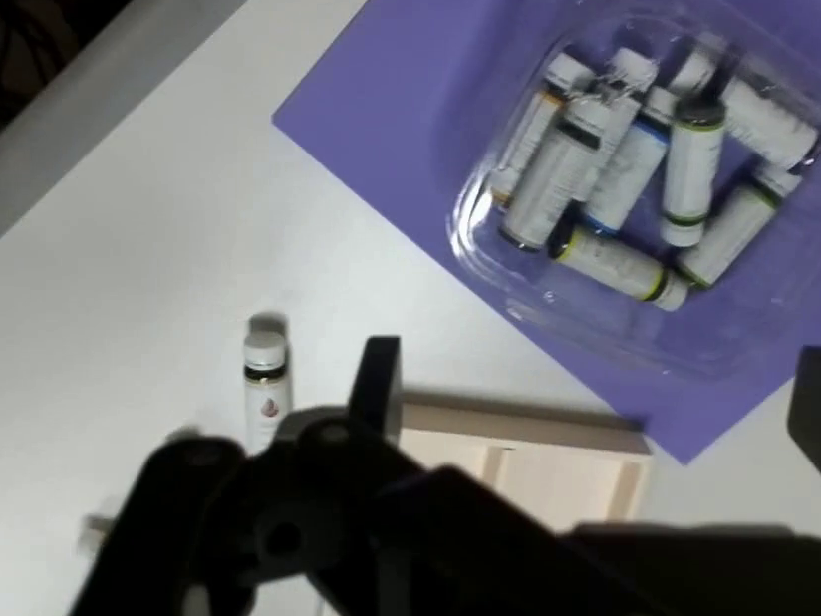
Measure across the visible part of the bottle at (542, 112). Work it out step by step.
Actual size ≈ 7.7 cm
Opposite edges: (489, 191), (578, 61)
Size in pixels = sqrt((578 - 489)^2 + (191 - 61)^2) = 158 px
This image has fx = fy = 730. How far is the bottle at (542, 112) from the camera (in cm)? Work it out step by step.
Distance = focal length * actual size / size in pixels = 730 * 7.7 / 158 = 35.6 cm
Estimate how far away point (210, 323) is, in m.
0.408
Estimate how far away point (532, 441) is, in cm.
44.1
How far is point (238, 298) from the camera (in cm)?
40.4
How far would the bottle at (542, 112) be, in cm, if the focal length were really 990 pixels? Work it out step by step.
Distance = focal length * actual size / size in pixels = 990 * 7.7 / 158 = 48.2 cm
